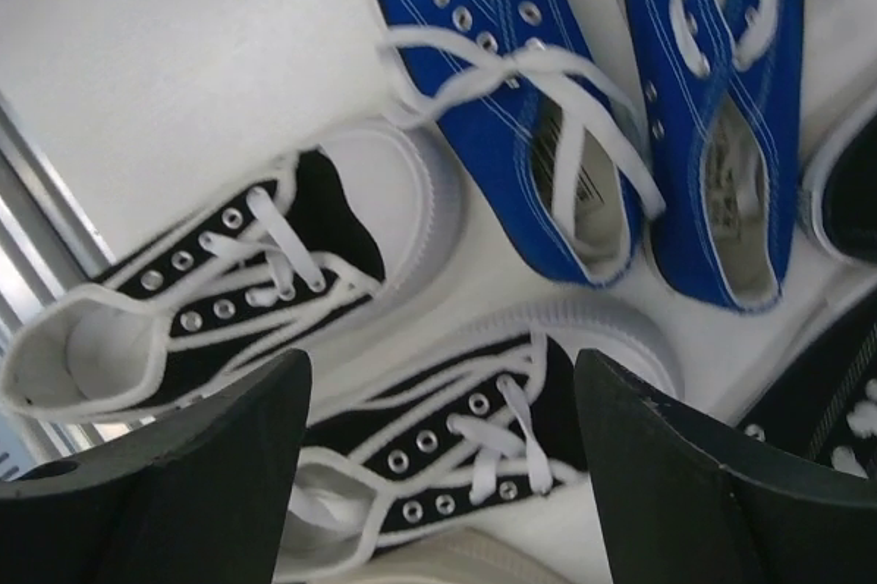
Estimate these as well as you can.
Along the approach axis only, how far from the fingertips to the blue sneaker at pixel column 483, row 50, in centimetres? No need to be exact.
15 centimetres
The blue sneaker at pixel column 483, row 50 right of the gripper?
yes
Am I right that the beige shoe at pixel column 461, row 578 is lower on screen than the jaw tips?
yes
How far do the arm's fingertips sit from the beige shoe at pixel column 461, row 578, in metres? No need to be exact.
0.20 metres
